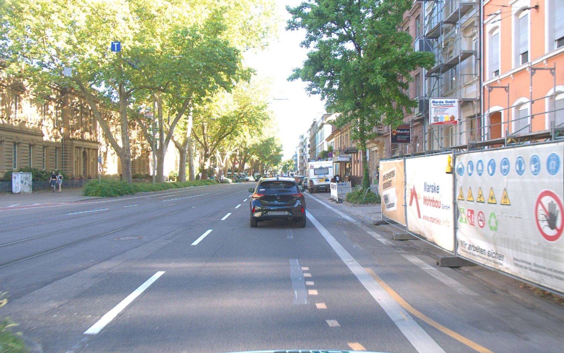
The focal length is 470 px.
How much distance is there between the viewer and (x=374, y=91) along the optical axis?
25705 millimetres

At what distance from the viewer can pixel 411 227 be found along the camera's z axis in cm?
1190

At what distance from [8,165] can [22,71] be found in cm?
1425

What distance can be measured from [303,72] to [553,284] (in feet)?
67.6

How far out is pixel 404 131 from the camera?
93.3 ft

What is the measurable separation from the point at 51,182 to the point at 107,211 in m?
27.2

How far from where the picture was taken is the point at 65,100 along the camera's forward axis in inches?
2020

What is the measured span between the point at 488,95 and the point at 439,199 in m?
12.9

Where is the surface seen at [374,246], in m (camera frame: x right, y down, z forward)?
(2.00, 1.58, 10.80)

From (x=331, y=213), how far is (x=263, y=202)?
694cm

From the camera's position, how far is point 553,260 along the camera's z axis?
5937mm

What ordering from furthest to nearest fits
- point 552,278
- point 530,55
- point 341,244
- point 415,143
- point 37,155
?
point 37,155 → point 415,143 → point 530,55 → point 341,244 → point 552,278

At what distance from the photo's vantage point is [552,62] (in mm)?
15562

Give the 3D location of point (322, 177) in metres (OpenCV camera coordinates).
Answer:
(3.31, 0.31, 43.71)

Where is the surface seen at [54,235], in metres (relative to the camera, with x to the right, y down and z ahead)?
(-6.13, 1.56, 12.52)

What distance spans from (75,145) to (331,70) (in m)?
38.0

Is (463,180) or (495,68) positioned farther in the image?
(495,68)

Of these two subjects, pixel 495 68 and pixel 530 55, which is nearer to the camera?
pixel 530 55

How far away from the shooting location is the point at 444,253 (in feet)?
32.3

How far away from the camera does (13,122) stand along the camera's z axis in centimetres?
4215

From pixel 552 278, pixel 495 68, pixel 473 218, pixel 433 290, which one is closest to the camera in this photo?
pixel 552 278

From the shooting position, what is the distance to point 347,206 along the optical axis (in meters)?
24.7

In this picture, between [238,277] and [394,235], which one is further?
[394,235]
